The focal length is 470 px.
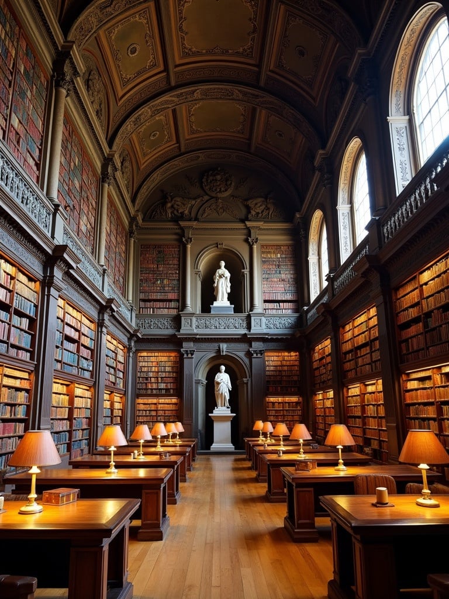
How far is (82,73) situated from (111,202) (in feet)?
13.2

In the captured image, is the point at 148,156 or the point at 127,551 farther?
the point at 148,156

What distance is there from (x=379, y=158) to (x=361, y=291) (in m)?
2.48

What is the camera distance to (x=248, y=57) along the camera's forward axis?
12305 mm

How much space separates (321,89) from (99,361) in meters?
8.51

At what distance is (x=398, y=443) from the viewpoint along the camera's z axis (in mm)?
7211

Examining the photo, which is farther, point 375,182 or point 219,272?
point 219,272

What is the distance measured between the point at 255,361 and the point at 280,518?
930cm

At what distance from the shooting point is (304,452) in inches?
293

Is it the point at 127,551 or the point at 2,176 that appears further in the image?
the point at 2,176

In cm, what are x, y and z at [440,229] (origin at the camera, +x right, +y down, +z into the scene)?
(278, -91, 609)

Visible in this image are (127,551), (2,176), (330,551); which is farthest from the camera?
(2,176)

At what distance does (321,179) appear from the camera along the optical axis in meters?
12.7

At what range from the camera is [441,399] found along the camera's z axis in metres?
6.30

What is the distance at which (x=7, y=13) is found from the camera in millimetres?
6555

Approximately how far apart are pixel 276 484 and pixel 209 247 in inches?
401

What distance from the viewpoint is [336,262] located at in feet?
38.4

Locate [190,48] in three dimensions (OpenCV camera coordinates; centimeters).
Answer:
(-87, -638, 1205)

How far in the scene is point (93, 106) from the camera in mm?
10711

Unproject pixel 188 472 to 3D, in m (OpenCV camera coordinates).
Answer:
(-0.79, 3.79, 10.38)

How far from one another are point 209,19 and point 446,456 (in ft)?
37.2

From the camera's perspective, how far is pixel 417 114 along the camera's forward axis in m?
7.89

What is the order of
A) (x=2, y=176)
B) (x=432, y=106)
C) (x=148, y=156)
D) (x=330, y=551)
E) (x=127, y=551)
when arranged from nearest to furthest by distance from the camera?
1. (x=127, y=551)
2. (x=330, y=551)
3. (x=2, y=176)
4. (x=432, y=106)
5. (x=148, y=156)
